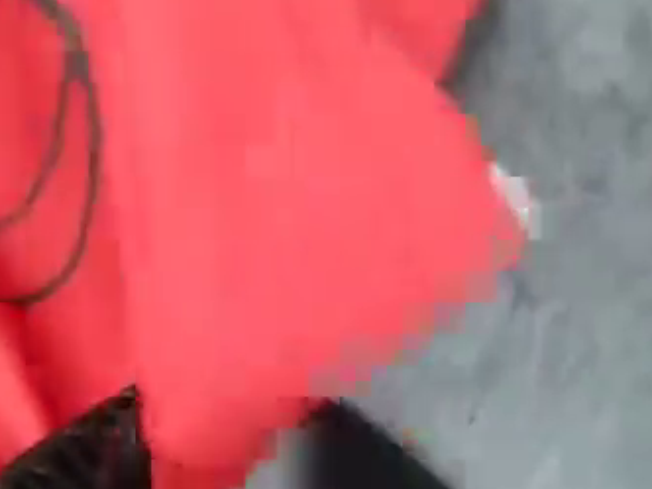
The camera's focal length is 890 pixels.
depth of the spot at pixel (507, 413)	0.225 meters
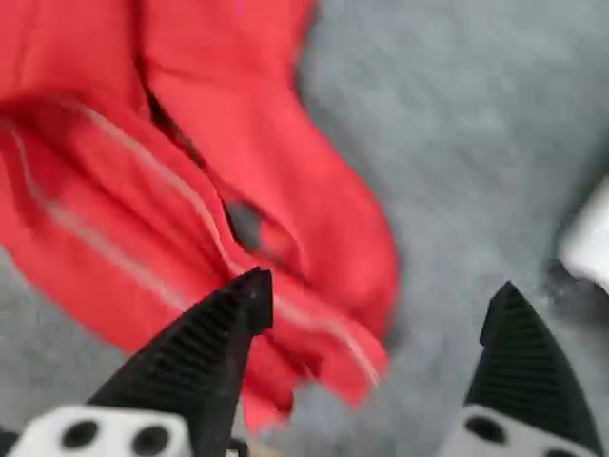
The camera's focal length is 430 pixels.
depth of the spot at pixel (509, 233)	0.214 meters
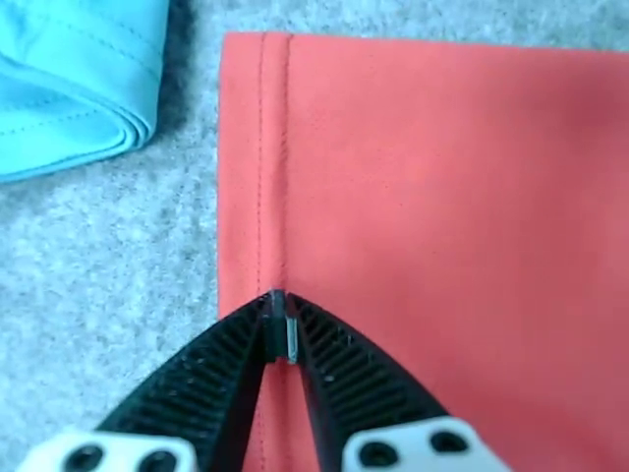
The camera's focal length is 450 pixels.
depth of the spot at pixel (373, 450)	0.075 meters
